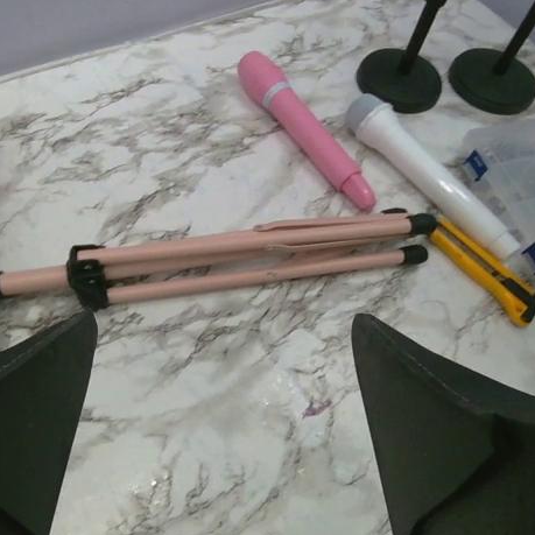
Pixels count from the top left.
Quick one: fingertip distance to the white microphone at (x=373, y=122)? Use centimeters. 41.7
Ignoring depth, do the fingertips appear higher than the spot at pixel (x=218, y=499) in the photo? yes
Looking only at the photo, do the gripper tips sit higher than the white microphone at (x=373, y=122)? no
